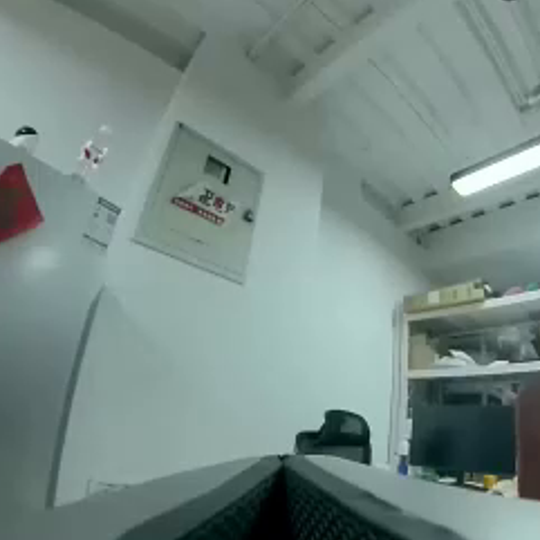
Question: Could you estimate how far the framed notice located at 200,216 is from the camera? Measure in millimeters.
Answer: It's roughly 1300 millimeters from the lens.

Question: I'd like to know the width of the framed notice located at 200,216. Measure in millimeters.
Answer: Approximately 455 millimeters.

